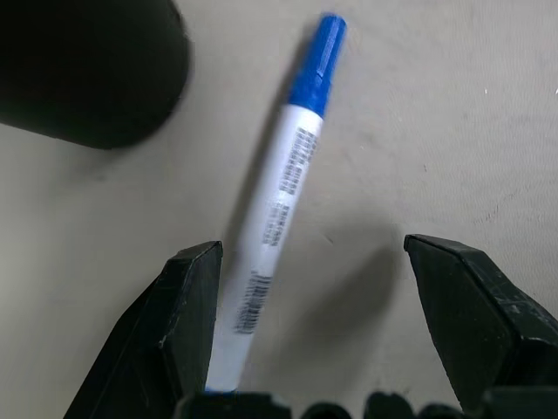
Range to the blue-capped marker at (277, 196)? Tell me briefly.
It's 10.8 cm away.
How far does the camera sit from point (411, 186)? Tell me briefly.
Point (411, 186) sits about 11.4 cm away.
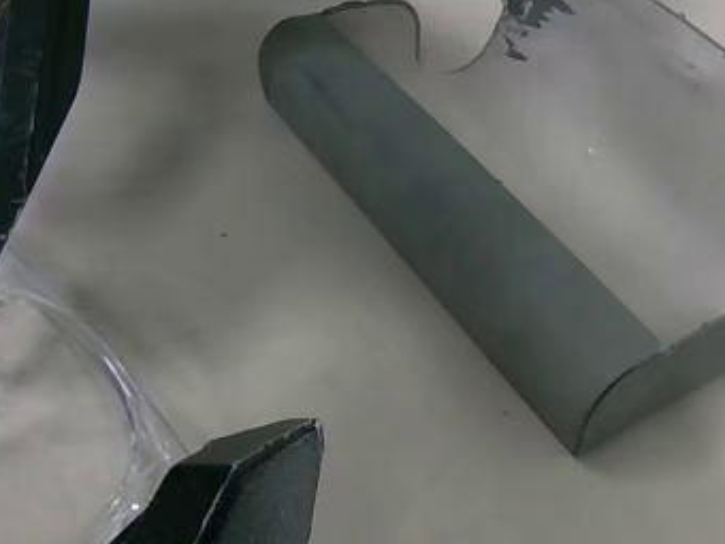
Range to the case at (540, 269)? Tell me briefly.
It's 17.9 cm away.
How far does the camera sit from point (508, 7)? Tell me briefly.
Point (508, 7) sits about 25.4 cm away.
